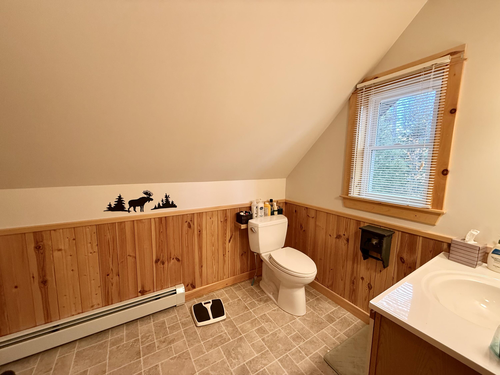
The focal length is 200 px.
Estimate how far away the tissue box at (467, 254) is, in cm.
118.7
